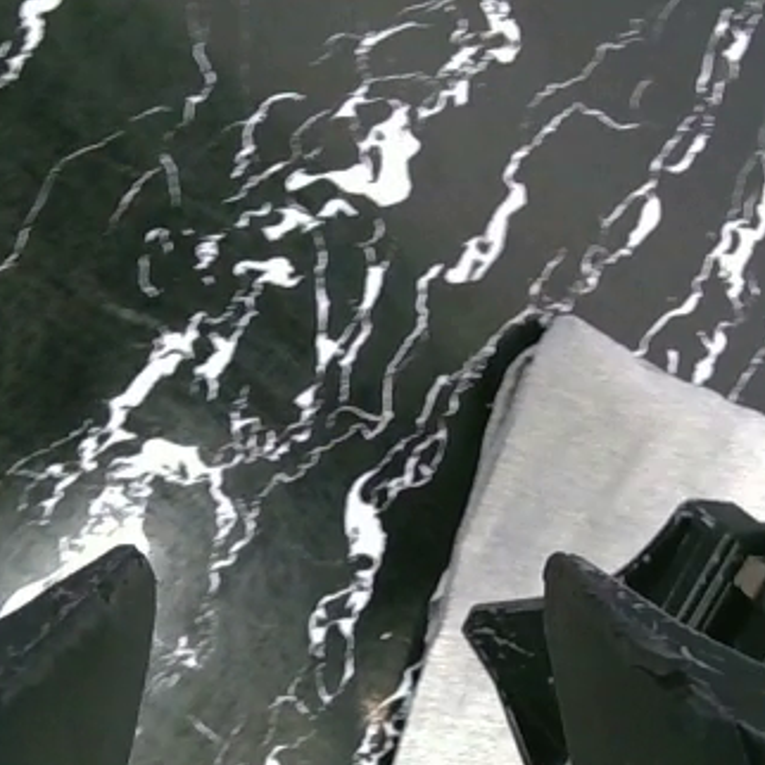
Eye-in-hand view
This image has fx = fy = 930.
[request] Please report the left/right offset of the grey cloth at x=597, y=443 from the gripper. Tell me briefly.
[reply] About 4.0 in right.
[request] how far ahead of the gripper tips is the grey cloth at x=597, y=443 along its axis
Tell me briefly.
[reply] 7.3 in.
